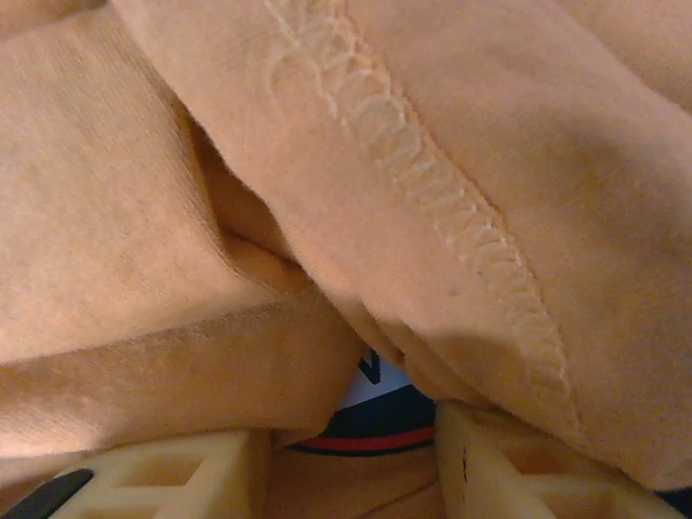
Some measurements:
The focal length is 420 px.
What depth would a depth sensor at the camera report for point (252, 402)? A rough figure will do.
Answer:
75 mm
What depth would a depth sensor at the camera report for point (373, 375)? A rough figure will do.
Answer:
95 mm
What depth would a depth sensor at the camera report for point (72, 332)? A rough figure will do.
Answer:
65 mm
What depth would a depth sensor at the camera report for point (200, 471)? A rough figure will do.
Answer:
63 mm
